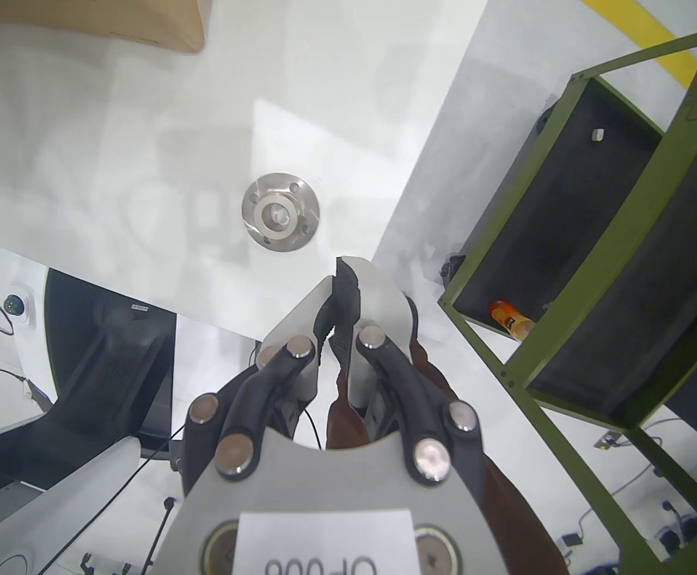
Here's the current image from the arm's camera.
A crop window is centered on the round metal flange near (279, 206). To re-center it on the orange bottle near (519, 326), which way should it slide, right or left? right
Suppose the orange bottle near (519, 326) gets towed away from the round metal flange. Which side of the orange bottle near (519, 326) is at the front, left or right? right
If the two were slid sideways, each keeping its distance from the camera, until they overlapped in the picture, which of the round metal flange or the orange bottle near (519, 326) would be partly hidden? the orange bottle
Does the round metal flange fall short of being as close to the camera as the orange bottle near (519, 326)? no
